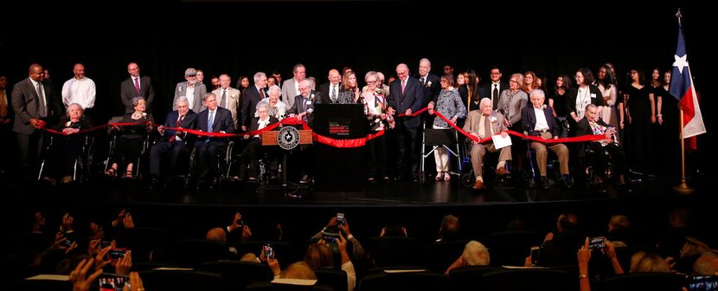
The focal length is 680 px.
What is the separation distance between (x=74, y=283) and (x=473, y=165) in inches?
246

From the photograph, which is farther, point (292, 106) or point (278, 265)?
point (292, 106)

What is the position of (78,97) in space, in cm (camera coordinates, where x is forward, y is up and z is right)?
(1109, 79, -461)

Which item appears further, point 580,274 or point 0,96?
point 0,96

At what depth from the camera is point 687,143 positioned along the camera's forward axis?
10578mm

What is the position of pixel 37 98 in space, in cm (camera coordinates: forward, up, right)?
(1041, 73, -495)

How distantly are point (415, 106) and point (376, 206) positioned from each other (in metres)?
2.91

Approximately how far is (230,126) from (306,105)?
1.13 m

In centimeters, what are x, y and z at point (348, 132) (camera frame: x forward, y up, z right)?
(812, 16, -13)

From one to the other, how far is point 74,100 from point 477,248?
28.5 ft

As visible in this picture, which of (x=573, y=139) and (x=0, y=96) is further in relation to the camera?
(x=0, y=96)

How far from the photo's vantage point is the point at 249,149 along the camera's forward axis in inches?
358

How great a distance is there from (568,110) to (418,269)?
248 inches

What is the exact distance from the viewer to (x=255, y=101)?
10672 mm

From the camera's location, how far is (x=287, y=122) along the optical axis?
8500 mm

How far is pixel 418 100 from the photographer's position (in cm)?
998

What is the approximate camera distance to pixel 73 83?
11156mm

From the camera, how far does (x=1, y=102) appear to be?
35.1ft

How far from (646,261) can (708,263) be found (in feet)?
1.13

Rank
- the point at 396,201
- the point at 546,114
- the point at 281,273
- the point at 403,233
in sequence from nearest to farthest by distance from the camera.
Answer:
the point at 281,273, the point at 403,233, the point at 396,201, the point at 546,114

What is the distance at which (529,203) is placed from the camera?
7.59 m

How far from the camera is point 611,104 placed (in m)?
10.3

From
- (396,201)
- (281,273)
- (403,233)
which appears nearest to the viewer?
(281,273)
